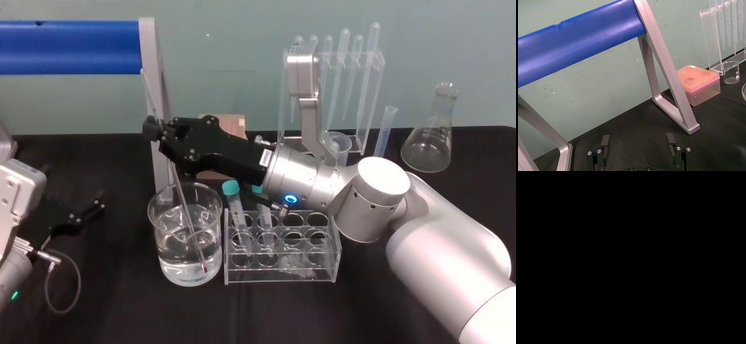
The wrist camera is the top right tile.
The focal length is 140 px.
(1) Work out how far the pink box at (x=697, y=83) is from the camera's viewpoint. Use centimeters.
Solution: 28.6 centimeters from the camera.
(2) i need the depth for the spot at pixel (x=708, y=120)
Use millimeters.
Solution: The depth is 270 millimeters.
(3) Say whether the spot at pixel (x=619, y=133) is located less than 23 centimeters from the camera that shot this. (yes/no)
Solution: no
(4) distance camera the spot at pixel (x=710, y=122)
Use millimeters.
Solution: It's roughly 264 millimeters from the lens.
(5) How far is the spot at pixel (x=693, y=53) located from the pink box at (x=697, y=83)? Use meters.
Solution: Straight line: 0.511 meters.
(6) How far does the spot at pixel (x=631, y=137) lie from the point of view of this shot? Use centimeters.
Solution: Around 32.2 centimeters.
